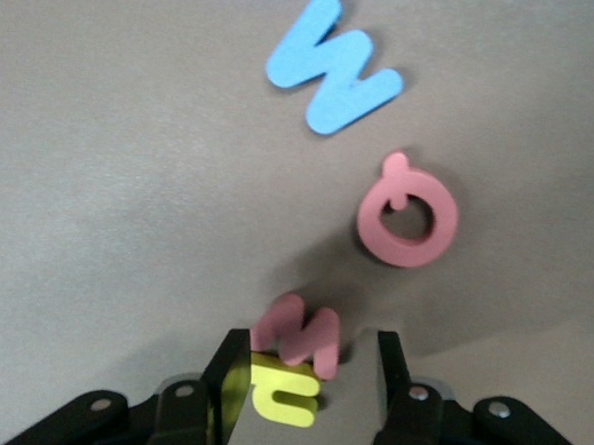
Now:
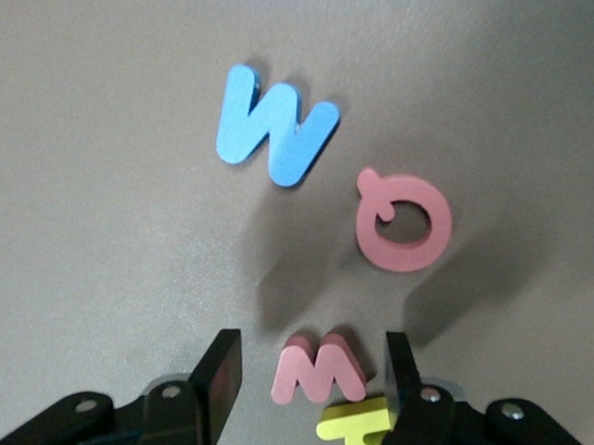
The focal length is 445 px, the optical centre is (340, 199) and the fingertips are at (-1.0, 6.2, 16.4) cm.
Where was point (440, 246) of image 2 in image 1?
[430, 254]
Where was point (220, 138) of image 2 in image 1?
[275, 55]
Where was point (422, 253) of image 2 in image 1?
[412, 253]
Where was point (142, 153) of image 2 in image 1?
[187, 30]
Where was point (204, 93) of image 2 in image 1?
[279, 2]
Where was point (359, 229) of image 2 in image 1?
[366, 206]
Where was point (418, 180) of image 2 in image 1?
[441, 185]
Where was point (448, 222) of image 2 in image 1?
[449, 236]
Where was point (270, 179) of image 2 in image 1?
[304, 117]
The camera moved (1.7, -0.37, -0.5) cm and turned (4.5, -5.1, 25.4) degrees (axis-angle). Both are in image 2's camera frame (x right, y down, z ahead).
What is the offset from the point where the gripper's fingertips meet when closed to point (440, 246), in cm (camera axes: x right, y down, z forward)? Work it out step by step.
Match in image 1: (430, 254)
Lens distortion: small
Without the rotation = (430, 254) rotated by (-4.5, 5.1, -25.4) degrees = (495, 236)
Parallax in x = 495 - 440 = 55 px
Pixels from centre = 495 - 340 = 155 px
Depth = (focal length * move right - pixels from centre * move ahead) / parallax = (445 * 1.7 - 155 * (-0.5)) / 55 = (756.5 - (-77.5)) / 55 = 834 / 55 = 15.2 cm
Right of the camera = (x - centre x) * depth / focal length = (440 - 340) * 15.2 / 445 = 3.4 cm
Down from the camera = (y - centre y) * depth / focal length = (246 - 199) * 15.2 / 445 = 1.6 cm
From the fingertips = (right, down, depth) - fingertips = (3.4, 1.6, 15.2) - (-1.0, 6.2, 16.4) = (4.4, -4.6, -1.2) cm
Between the fingers? no
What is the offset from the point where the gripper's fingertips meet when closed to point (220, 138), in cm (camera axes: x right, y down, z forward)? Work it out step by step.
Match in image 1: (275, 55)
Lens distortion: small
Without the rotation = (275, 55) rotated by (-4.5, 5.1, -25.4) degrees = (269, 125)
Parallax in x = 269 - 220 = 49 px
Pixels from centre = 269 - 340 = -71 px
Depth = (focal length * move right - pixels from centre * move ahead) / parallax = (445 * 1.7 - (-71) * (-0.5)) / 49 = (756.5 - 35.5) / 49 = 721 / 49 = 14.7 cm
Right of the camera = (x - centre x) * depth / focal length = (220 - 340) * 14.7 / 445 = -4.0 cm
Down from the camera = (y - centre y) * depth / focal length = (138 - 199) * 14.7 / 445 = -2.0 cm
From the fingertips = (right, down, depth) - fingertips = (-4.0, -2.0, 14.7) - (-1.0, 6.2, 16.4) = (-3.0, -8.2, -1.7) cm
Between the fingers? no
